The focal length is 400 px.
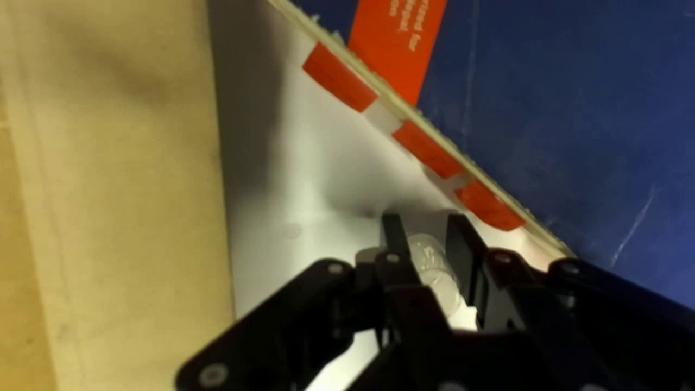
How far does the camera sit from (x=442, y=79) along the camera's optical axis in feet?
0.404

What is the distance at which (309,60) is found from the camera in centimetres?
13.4

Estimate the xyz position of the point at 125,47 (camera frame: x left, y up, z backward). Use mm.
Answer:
(52, 34, -92)

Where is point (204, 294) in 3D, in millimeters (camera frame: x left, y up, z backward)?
(40, -26, -108)

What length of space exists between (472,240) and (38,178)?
0.128 m

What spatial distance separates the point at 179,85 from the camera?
0.312 feet

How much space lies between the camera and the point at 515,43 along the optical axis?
123mm

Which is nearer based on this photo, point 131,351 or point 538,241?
point 131,351

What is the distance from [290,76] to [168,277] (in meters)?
0.087

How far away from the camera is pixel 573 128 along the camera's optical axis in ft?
0.425

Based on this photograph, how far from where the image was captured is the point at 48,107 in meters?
0.091

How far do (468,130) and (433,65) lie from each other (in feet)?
0.075

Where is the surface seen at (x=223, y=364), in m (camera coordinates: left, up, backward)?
(0.027, -0.035, -0.084)

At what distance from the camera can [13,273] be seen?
10.1 cm

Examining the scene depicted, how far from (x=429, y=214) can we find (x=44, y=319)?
137mm

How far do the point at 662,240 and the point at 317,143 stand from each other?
5.12 inches

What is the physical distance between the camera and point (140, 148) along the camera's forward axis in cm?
9.6

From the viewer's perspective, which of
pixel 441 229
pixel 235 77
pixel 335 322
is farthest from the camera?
pixel 441 229

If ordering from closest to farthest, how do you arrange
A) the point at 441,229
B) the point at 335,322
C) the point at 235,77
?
the point at 335,322 < the point at 235,77 < the point at 441,229

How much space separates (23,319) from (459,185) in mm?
139

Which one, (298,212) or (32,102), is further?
(298,212)

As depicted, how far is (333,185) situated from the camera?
167 mm
